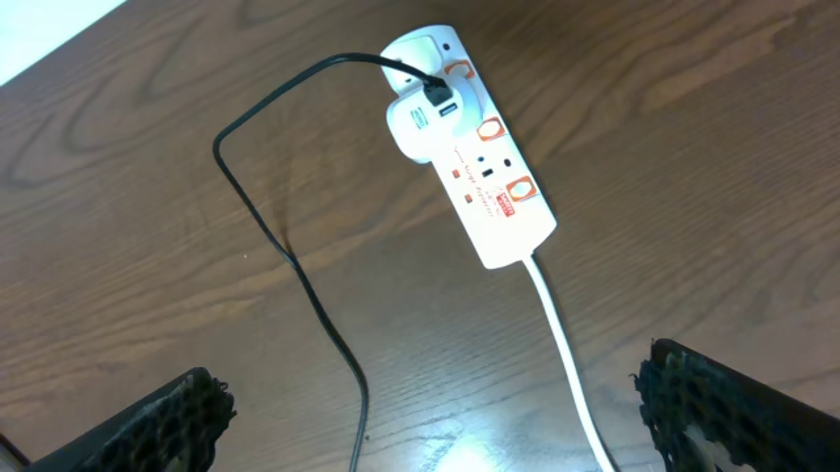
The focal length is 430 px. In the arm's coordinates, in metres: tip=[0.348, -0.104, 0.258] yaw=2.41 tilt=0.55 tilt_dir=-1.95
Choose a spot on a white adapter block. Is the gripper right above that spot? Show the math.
White adapter block: at (456, 137)
Going straight down, the gripper lands at: (483, 301)
Offset right in the picture ≈ -0.015 m
Offset up in the picture ≈ 0.125 m
Picture right, in the arm's axes = (cos(yaw), sin(yaw)) = (cos(2.41), sin(2.41)) = (-0.744, 0.668)
Picture up, in the arm's axes = (-sin(yaw), cos(yaw)) = (-0.668, -0.744)
Move = offset right · picture right + offset up · picture up = -0.015 · (-0.744, 0.668) + 0.125 · (-0.668, -0.744) = (-0.072, -0.103) m
New position = tip + move = (0.348, -0.104) + (-0.072, -0.103) = (0.276, -0.207) m
Distance to move = √((-0.072)² + (-0.103)²) = 0.126 m
Lined up (within 0.02 m)? 0.126 ≥ 0.02, so no
